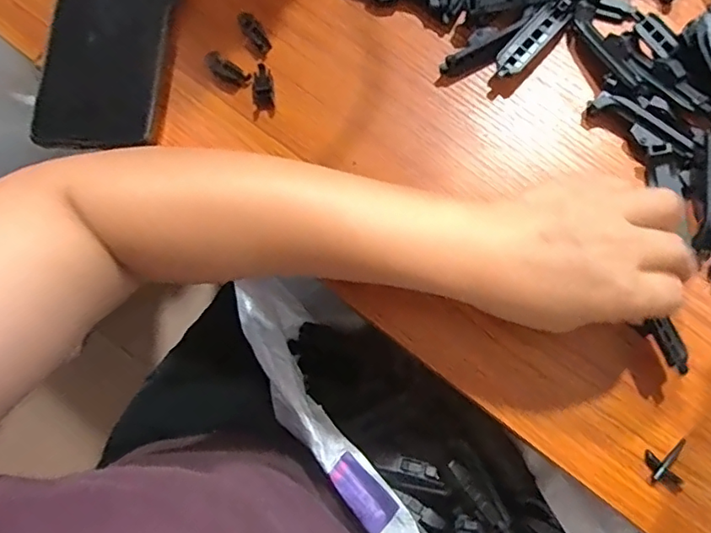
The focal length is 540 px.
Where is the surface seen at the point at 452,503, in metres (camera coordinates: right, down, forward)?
(0.069, 0.165, 0.378)

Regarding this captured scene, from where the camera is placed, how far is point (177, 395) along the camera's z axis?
0.537 metres

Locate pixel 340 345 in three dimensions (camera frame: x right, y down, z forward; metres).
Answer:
(-0.010, 0.065, 0.457)

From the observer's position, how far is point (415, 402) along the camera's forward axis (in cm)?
40.6

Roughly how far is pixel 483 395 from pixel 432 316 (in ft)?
0.182

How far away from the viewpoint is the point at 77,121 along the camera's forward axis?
380 mm

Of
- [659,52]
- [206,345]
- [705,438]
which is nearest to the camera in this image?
[705,438]

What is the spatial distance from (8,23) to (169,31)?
177 mm

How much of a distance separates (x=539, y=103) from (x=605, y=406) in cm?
19.5

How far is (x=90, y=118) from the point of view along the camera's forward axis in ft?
1.245

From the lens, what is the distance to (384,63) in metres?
0.361

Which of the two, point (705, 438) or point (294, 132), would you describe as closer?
point (705, 438)

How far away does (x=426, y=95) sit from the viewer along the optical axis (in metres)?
0.353

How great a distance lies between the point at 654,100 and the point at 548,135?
0.221 ft

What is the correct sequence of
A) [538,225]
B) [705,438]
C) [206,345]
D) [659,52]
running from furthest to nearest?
[206,345] > [659,52] > [705,438] > [538,225]

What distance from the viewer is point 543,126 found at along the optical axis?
0.341 metres

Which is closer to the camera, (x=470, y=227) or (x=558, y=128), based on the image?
(x=470, y=227)

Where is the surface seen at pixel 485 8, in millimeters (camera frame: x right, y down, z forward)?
(86, -169, 344)

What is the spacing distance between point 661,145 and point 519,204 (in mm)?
127

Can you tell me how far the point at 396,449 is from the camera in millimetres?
405

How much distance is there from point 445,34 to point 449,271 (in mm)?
188

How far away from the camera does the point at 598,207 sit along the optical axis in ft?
0.797

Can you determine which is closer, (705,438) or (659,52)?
(705,438)
